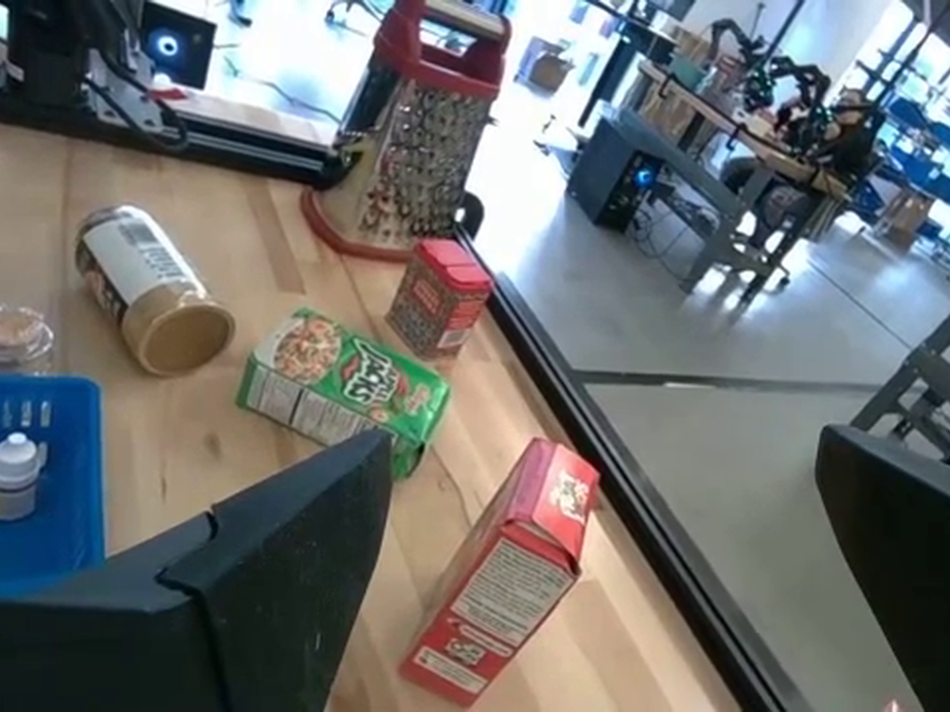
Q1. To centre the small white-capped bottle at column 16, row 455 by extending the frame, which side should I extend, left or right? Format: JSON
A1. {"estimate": "left"}

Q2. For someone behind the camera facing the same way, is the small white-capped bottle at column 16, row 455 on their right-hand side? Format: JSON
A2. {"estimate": "no"}

